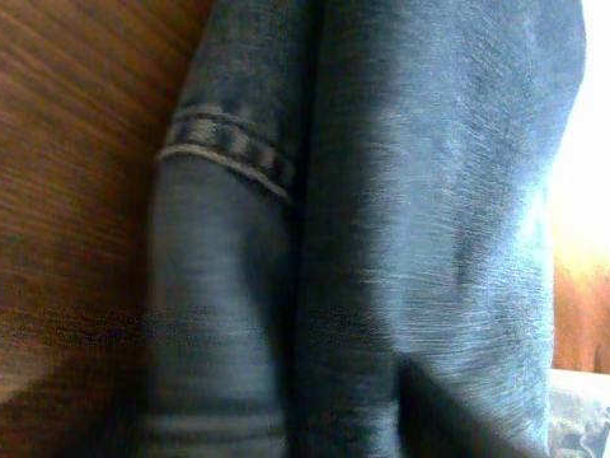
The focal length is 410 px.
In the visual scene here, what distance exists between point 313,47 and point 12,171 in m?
0.068

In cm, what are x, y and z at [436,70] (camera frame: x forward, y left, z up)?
(10.2, -3.2, 3.9)

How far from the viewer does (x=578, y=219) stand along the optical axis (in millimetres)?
528

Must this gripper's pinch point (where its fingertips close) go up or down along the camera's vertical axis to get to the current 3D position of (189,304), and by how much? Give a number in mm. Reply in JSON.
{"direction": "up", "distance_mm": 20}

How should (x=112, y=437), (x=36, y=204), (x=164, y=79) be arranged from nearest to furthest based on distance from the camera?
(x=112, y=437) < (x=36, y=204) < (x=164, y=79)

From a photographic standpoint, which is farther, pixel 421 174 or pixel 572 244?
pixel 572 244

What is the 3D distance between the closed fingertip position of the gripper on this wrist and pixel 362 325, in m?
0.025

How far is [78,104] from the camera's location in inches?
3.48

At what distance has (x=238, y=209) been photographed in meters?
0.082

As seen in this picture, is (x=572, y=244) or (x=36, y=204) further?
(x=572, y=244)

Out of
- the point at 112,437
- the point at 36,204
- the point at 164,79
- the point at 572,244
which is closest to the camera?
the point at 112,437

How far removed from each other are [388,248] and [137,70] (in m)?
0.073

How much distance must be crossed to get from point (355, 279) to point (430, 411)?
0.090ft

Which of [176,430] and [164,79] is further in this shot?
[164,79]

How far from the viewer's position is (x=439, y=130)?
10.5 centimetres

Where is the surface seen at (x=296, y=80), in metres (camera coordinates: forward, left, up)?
(0.091, 0.002, 0.033)

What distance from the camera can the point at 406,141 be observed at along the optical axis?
0.308 ft

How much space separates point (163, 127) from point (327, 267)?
55mm

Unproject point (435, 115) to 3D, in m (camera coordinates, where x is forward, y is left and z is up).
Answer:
(0.103, -0.032, 0.028)

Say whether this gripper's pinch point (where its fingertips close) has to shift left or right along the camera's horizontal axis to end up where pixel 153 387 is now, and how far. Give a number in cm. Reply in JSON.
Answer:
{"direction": "left", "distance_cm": 2.3}

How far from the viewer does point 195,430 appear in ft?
0.246

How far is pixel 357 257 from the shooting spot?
85mm

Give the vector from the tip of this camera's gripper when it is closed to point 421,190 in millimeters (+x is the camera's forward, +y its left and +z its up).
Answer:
(5, -32, 43)

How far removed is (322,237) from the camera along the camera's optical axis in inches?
3.43

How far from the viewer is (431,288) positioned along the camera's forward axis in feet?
0.335

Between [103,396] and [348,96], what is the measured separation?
0.085 meters
